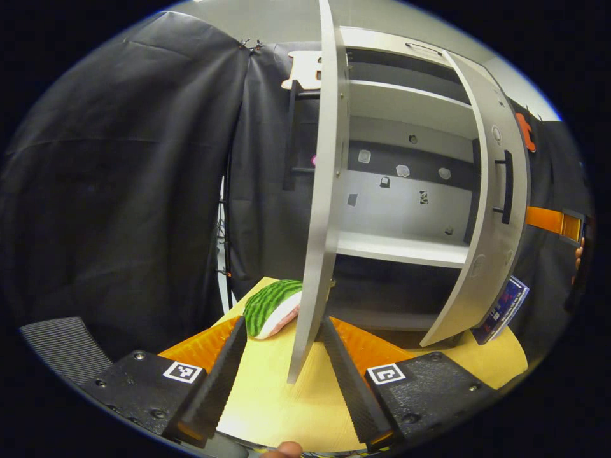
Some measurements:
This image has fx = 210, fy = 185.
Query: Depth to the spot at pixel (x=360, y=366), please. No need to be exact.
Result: 3 inches
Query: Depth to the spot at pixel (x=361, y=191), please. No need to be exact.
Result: 25 inches
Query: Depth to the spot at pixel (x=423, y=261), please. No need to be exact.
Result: 14 inches
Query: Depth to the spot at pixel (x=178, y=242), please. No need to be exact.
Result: 22 inches
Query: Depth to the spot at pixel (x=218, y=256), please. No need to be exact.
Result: 32 inches
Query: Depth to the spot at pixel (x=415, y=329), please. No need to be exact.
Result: 14 inches
